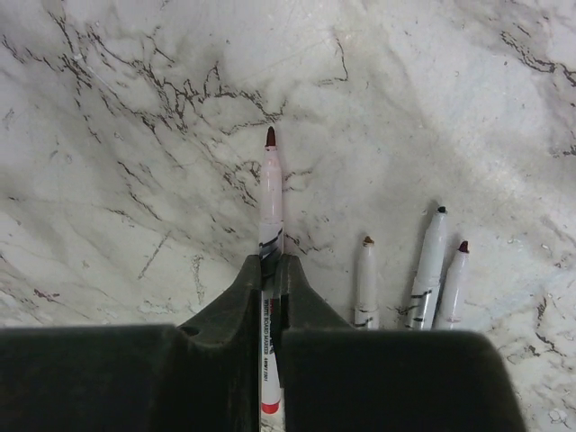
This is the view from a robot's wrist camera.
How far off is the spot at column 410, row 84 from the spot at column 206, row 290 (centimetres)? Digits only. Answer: 12.0
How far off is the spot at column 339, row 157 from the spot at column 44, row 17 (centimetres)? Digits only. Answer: 12.2
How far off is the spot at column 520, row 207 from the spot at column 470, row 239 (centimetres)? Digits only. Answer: 2.1
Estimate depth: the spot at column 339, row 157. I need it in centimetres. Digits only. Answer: 13.4
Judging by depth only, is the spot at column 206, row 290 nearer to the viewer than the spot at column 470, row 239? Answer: No.
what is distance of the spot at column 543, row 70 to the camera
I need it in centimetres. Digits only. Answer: 11.4
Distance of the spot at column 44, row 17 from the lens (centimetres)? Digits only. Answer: 13.1
